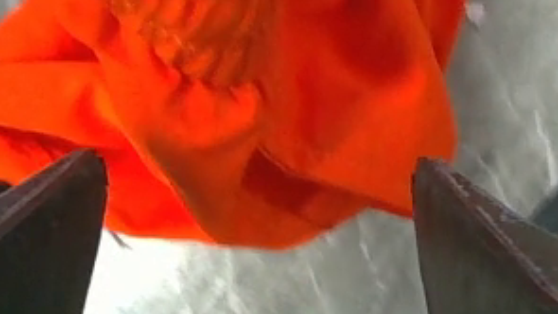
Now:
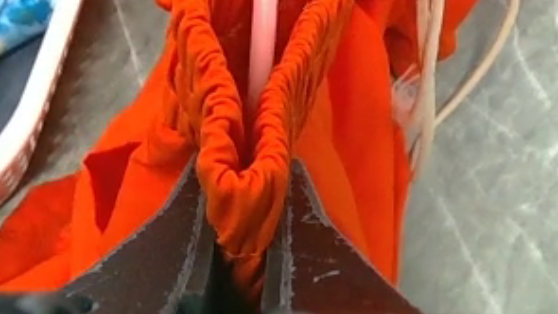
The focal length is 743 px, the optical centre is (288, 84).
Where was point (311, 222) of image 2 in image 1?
on the gripper
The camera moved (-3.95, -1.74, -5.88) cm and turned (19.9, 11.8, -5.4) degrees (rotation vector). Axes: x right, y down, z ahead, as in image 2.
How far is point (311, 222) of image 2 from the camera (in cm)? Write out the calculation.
In image 1: it moves with the camera, so can't triangulate
Estimated depth: about 10.5 cm
